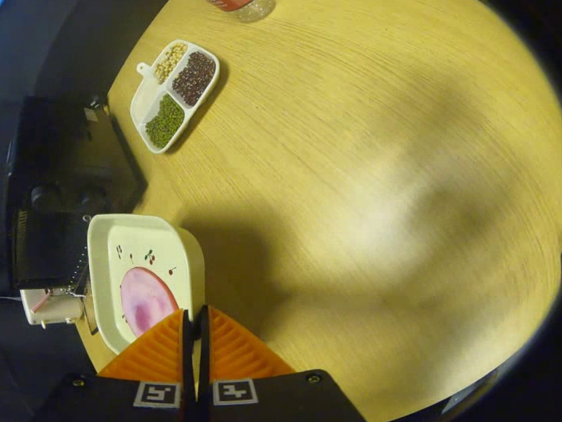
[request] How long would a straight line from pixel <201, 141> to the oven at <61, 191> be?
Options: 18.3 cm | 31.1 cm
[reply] 18.3 cm
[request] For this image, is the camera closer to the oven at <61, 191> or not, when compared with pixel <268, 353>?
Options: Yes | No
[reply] No
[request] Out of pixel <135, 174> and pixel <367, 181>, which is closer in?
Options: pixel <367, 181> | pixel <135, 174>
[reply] pixel <367, 181>
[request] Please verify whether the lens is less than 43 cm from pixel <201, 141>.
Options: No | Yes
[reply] Yes
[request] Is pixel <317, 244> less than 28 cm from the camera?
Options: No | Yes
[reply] Yes
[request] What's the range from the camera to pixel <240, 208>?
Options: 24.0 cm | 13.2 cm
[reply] 24.0 cm
